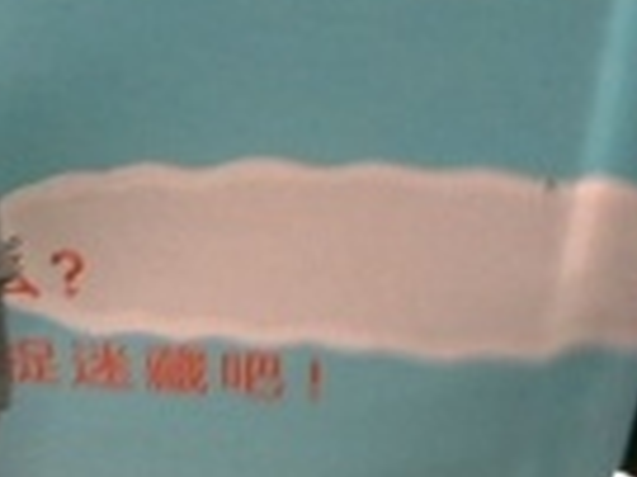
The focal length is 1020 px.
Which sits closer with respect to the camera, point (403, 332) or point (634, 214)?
point (634, 214)

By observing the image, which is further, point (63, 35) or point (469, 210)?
point (469, 210)

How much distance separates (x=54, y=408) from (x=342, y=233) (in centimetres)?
4.1

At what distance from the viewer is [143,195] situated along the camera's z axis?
108mm

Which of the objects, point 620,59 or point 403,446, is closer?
point 620,59

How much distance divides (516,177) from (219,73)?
1.45 inches

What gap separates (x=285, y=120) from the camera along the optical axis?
94 mm

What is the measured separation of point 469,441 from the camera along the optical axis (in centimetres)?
13.3

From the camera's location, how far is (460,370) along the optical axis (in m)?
0.13

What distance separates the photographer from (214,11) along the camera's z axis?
3.49 inches

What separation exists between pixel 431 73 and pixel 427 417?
5.5 cm

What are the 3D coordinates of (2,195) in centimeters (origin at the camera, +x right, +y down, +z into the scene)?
(-3.1, -0.4, 9.9)

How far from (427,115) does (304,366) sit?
4.6 cm

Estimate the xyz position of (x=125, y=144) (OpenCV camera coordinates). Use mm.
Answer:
(-18, -9, 96)

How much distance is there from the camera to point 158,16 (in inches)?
3.52

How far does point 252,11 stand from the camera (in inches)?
3.49

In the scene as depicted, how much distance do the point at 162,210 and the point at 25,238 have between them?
0.02 metres

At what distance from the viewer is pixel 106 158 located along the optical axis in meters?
0.10

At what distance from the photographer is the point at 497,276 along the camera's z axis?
0.12m

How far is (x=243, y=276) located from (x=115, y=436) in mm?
28

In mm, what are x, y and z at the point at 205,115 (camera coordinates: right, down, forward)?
(-11, -11, 94)
